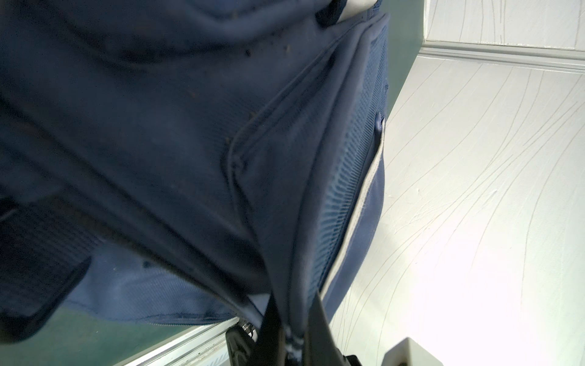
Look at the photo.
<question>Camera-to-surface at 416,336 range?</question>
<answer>Roughly 57.5 centimetres from the viewpoint.</answer>
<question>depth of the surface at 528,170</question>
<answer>Close to 49.7 centimetres.</answer>
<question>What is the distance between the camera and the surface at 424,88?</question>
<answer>That's 63.6 centimetres.</answer>
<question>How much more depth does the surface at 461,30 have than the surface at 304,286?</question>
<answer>That's about 46.0 centimetres.</answer>
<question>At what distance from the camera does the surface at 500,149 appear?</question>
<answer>The camera is 52.8 centimetres from the surface at 500,149.</answer>
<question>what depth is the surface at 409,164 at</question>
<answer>Close to 63.2 centimetres.</answer>
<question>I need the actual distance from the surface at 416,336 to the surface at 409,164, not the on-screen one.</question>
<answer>Roughly 45.9 centimetres.</answer>
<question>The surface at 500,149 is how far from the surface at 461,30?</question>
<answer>About 30.8 centimetres apart.</answer>
